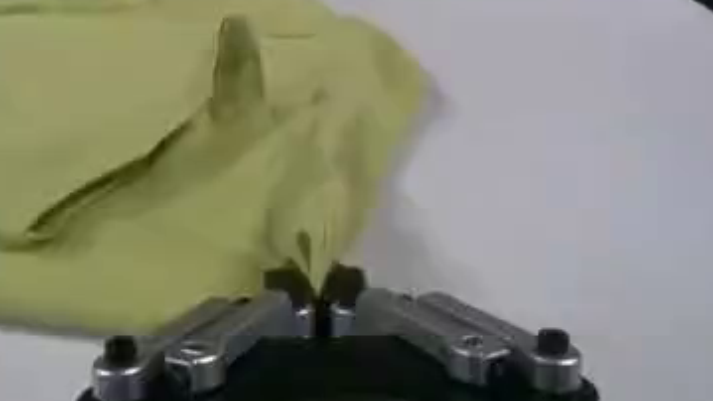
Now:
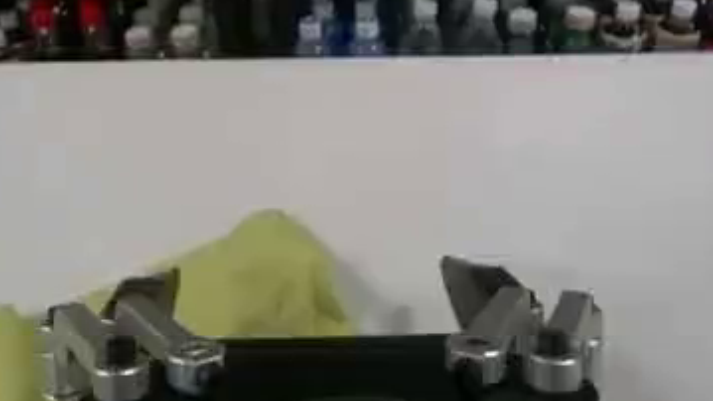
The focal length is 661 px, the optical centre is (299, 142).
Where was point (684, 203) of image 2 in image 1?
[396, 19]
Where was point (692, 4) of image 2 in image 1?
hidden
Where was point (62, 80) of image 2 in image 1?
out of view
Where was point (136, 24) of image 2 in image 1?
out of view
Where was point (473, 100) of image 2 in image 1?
out of view
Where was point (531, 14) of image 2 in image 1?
out of view
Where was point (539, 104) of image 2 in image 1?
out of view
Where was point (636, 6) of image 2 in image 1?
out of view
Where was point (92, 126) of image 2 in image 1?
out of view
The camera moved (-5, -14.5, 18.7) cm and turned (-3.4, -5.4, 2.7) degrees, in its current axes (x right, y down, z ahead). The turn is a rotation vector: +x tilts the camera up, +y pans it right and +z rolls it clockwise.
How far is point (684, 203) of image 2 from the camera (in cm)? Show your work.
In image 1: (396, 19)
Lens distortion: small
Corrected for the turn = (396, 19) rotated by (3.4, 5.4, -2.7) degrees = (455, -31)
Disparity in y = -31 - 203 = -234 px
Pixels from centre = -31 - 142 = -173 px
Depth = (focal length * move down - pixels from centre * move ahead) / disparity = (661 * (-14.5) - (-173) * 18.7) / (-234) = (-9584.5 - (-3235.1)) / (-234) = -6349.4 / (-234) = 27.1 cm
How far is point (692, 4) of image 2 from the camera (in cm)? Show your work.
In image 1: hidden, so can't triangulate
Depth ~ 89.7 cm
